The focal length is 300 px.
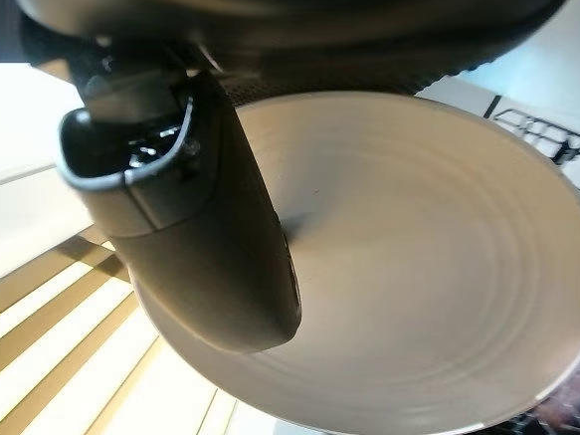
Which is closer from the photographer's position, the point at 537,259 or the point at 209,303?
the point at 209,303

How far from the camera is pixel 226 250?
60 mm

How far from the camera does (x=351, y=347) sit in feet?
0.57

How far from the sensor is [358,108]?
0.10 m

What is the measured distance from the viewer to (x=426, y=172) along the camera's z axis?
10.8cm

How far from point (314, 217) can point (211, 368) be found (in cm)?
12.2

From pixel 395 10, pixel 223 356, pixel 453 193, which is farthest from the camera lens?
pixel 223 356

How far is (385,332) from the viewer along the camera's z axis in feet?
0.54

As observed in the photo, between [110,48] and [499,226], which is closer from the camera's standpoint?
[110,48]

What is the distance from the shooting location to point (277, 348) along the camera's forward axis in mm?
189

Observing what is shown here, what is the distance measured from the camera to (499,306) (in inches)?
5.43

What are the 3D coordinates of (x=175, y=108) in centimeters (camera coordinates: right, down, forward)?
(-2.2, -2.1, 5.8)

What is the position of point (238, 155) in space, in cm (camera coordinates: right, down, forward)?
(-1.1, -1.3, 6.3)

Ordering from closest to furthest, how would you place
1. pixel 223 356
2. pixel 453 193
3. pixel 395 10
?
1. pixel 395 10
2. pixel 453 193
3. pixel 223 356

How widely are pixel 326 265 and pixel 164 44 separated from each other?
117mm

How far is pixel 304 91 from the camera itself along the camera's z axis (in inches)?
3.85

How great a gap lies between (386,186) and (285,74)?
5.9 cm

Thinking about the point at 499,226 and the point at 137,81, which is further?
the point at 499,226

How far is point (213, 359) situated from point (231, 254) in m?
0.15

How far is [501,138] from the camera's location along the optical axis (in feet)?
0.30

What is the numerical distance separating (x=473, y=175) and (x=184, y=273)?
9.7 cm

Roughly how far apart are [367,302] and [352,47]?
4.90 inches

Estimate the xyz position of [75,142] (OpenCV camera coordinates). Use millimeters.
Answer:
(-37, -13, 52)
